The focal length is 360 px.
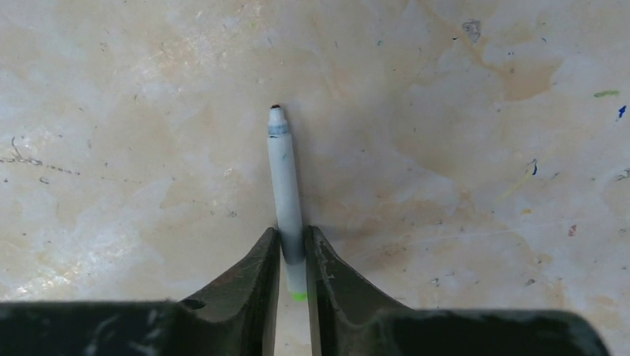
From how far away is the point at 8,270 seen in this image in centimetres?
15.7

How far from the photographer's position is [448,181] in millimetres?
142

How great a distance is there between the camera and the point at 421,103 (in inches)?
5.17

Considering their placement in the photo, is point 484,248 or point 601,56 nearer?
point 601,56

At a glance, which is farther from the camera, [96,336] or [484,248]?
[484,248]

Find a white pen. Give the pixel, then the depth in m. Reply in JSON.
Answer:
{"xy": [283, 174], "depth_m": 0.135}

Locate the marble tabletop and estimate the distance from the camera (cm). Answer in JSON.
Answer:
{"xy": [117, 108], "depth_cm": 13.1}

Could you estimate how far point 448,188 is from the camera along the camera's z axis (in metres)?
0.143

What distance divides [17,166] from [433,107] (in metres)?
0.164

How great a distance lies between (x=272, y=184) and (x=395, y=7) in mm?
75

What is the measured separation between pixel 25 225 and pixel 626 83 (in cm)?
24.1

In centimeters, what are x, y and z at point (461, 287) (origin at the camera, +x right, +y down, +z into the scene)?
(6.5, 4.9, 16.0)

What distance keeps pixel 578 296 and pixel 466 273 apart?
54mm

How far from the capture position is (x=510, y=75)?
12.8cm

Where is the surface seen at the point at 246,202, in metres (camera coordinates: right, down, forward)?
(-0.028, 0.010, 0.145)

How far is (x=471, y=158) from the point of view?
139mm

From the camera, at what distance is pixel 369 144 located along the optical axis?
137 millimetres

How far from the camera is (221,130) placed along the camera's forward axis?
0.441ft

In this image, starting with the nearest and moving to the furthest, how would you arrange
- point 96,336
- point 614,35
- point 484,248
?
point 96,336 < point 614,35 < point 484,248
